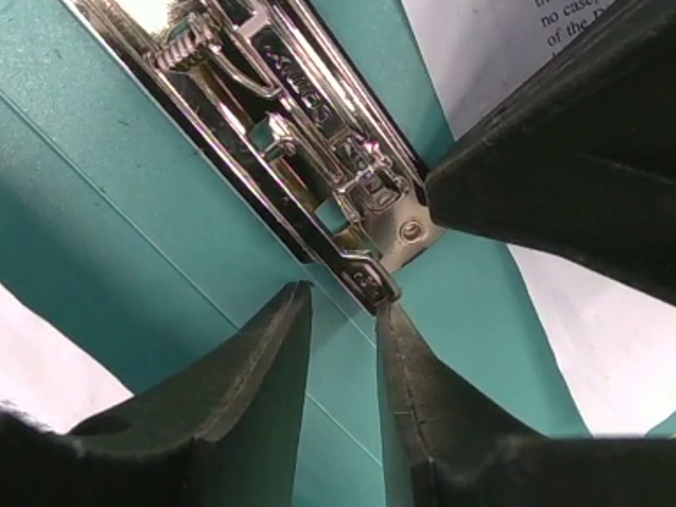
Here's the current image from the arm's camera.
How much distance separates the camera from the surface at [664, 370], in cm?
18.6
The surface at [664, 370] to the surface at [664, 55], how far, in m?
0.116
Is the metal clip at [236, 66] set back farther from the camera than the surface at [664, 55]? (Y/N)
Y
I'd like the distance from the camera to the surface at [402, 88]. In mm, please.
140
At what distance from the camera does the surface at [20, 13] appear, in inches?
4.9
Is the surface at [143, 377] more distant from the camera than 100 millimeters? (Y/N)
Y
